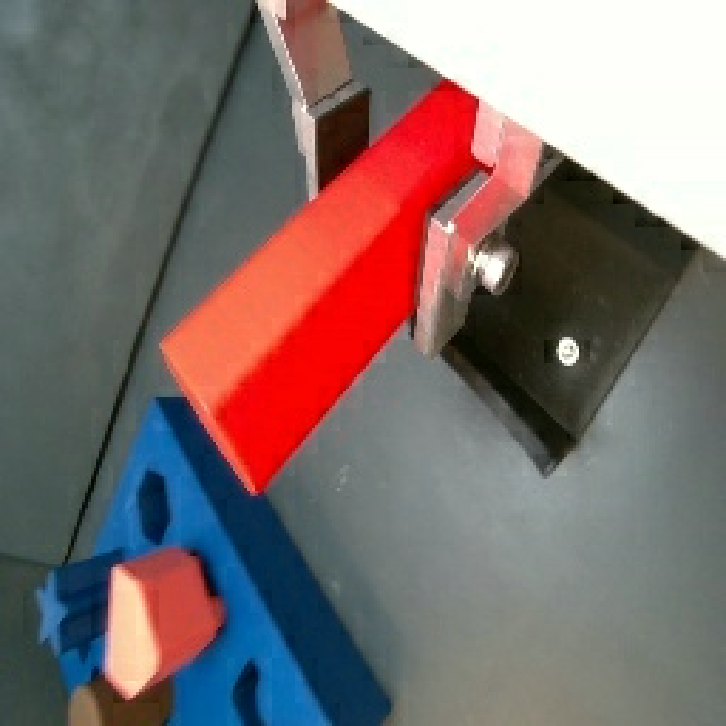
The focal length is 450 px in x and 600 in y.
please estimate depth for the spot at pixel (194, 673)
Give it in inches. About 11.8 in.
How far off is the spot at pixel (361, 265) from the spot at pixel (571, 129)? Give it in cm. 6.2 cm
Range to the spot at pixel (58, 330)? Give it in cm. Depth: 40.3 cm.
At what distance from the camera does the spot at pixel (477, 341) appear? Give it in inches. The camera is 9.6 in from the spot at pixel (477, 341).
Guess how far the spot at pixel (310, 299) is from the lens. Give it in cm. It's roughly 11.4 cm from the lens.
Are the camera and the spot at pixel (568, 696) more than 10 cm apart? Yes.
